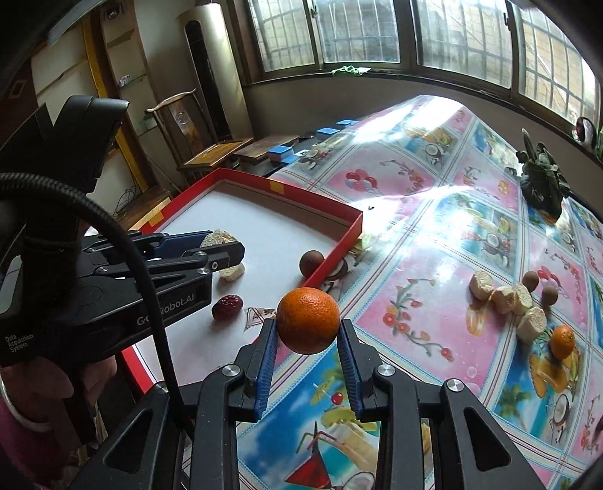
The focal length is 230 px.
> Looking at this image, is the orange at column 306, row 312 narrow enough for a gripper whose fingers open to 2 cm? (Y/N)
N.
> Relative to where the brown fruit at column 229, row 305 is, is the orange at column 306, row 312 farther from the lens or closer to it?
closer
